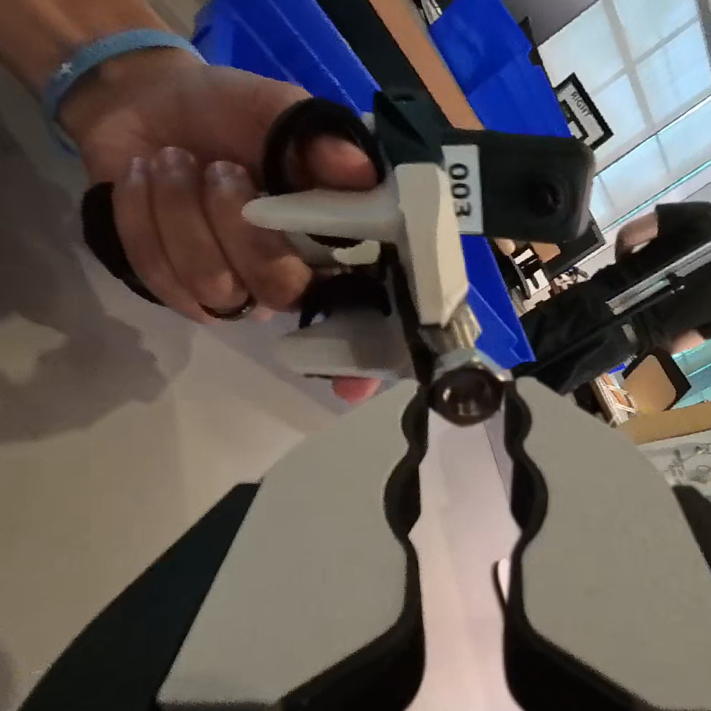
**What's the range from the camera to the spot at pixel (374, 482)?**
The spot at pixel (374, 482) sits about 3.7 inches away.

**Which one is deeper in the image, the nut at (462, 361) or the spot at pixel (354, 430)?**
I'd go with the nut at (462, 361).

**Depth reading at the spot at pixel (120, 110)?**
I'd say 10.2 inches.

